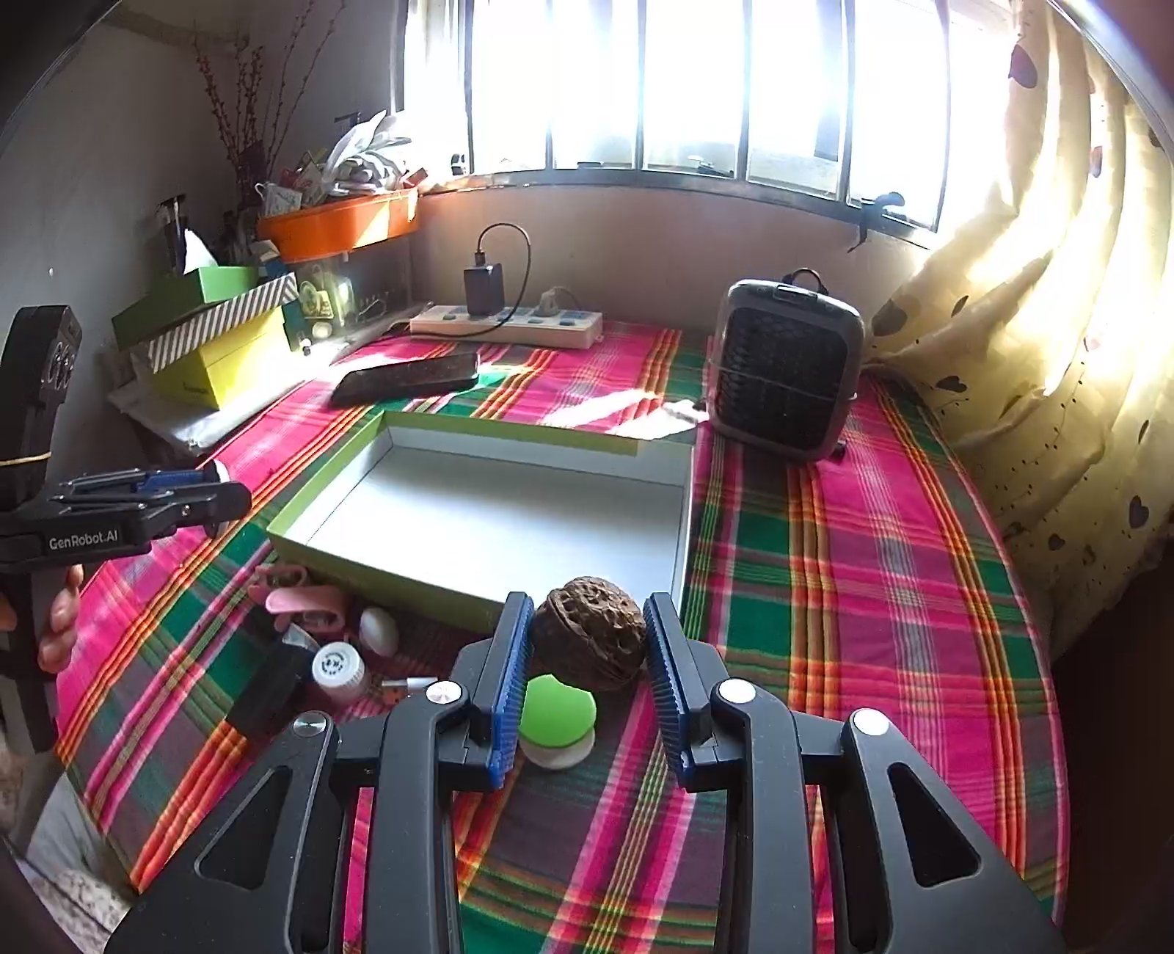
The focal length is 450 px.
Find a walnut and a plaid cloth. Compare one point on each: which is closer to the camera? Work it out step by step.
Walnut: pixel (588, 637), depth: about 10.1 cm
Plaid cloth: pixel (850, 584), depth: about 24.5 cm
Depths: 10.1 < 24.5
Closer: walnut
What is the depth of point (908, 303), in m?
0.41
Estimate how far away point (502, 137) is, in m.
0.54
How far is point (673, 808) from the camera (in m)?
0.15
